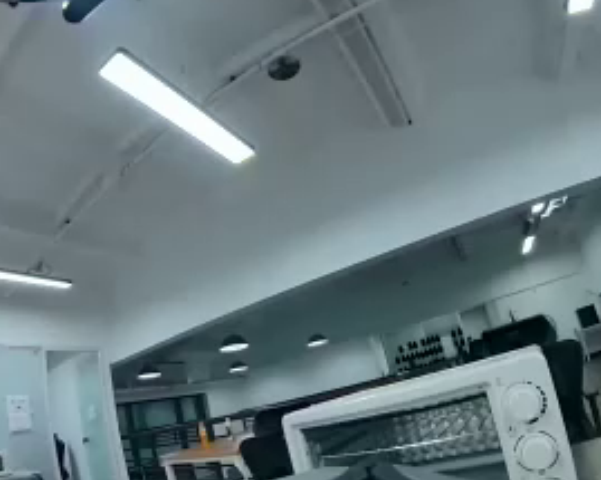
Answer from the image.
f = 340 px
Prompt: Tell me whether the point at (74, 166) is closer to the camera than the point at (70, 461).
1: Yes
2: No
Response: 1

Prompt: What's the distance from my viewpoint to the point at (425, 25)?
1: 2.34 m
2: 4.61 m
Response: 1

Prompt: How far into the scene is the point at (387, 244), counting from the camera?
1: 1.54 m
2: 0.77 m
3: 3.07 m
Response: 3

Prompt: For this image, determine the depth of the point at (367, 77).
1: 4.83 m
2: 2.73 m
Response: 2

